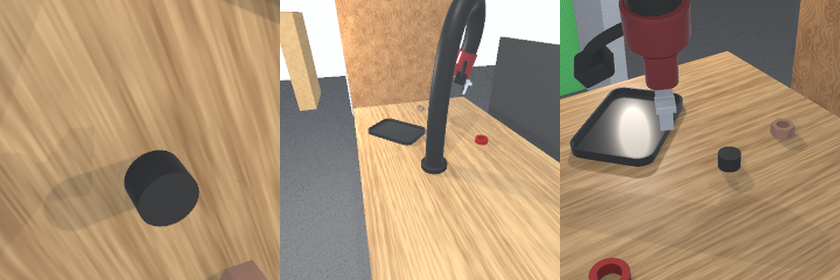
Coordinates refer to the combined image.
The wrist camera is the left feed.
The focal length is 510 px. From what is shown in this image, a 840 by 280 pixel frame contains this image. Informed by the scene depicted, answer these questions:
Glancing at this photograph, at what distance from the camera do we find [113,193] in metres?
0.316

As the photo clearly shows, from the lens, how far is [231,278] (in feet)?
1.258

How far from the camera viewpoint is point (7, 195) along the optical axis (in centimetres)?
28.9

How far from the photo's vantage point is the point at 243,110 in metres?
0.319
